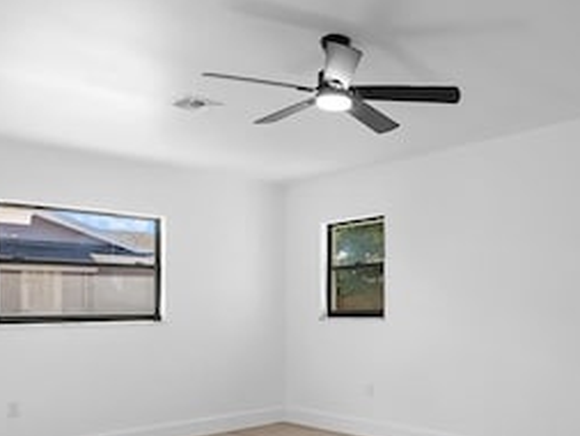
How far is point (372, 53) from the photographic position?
336 cm

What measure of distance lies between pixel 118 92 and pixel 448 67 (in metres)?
2.00

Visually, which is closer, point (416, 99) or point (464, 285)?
point (416, 99)

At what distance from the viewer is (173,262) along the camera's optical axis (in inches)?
243

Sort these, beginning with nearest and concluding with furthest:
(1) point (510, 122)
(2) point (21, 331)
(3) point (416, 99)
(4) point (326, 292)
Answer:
(3) point (416, 99) → (1) point (510, 122) → (2) point (21, 331) → (4) point (326, 292)

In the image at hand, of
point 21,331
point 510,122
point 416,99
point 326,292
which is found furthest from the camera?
point 326,292

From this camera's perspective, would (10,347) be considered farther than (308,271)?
No

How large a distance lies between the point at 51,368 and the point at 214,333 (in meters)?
1.47

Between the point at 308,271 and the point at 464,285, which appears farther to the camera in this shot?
the point at 308,271

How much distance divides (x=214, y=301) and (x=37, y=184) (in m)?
1.82

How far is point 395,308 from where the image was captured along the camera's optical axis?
5578 millimetres

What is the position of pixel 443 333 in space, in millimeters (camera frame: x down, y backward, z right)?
(973, -5083, 1295)

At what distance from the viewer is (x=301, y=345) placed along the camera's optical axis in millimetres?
6539

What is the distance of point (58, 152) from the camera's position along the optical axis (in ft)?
18.5

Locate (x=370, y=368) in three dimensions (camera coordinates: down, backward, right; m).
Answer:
(1.41, -5.73, 0.76)

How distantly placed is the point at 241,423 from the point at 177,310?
1280 mm

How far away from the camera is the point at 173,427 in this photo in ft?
19.2

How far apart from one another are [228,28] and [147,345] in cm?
352

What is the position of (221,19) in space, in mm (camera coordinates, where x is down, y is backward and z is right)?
(-878, -3125, -276)

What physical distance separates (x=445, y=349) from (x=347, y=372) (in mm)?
1258

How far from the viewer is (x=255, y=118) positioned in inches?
182

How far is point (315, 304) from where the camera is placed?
6.46 m

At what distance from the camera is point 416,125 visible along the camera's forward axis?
4603mm
